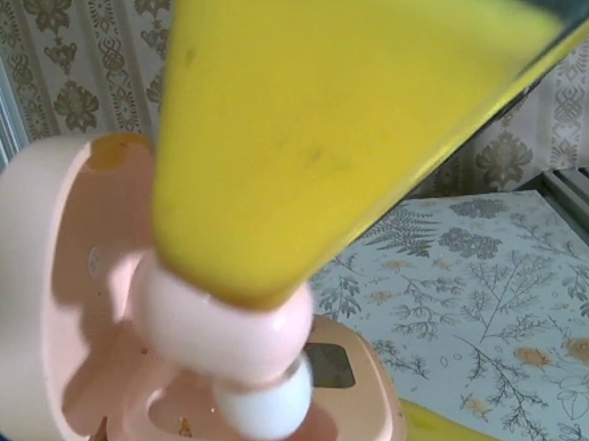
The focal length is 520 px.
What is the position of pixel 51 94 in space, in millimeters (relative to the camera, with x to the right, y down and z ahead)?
(-342, -177, 706)

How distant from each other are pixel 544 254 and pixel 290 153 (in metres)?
0.510

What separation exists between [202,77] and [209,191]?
0.011 m

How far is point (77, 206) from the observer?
60mm

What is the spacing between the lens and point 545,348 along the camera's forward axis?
37.6cm

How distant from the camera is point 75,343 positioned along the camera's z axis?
0.061m

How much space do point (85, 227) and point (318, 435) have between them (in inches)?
1.56

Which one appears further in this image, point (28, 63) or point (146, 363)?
point (28, 63)

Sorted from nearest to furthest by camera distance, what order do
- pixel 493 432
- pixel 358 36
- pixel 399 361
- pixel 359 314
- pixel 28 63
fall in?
1. pixel 358 36
2. pixel 493 432
3. pixel 399 361
4. pixel 359 314
5. pixel 28 63

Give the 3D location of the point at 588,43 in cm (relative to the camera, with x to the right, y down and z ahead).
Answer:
(33.4, -20.2, 62.6)

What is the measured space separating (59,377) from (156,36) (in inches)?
26.62

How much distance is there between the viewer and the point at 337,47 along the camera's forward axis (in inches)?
1.73

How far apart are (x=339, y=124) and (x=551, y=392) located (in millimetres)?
353

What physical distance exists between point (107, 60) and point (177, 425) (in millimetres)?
700

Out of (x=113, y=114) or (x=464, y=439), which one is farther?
(x=113, y=114)

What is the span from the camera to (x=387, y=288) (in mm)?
475

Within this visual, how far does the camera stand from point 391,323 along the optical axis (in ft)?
1.391

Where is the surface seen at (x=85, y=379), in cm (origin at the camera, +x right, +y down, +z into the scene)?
(-2.7, 2.0, 6.4)

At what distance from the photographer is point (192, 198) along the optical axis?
0.050 metres

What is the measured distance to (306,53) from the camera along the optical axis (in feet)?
0.146

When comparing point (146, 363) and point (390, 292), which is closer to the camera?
point (146, 363)

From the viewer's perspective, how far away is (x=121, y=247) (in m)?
0.073

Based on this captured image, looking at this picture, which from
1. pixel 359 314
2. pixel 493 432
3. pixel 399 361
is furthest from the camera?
pixel 359 314
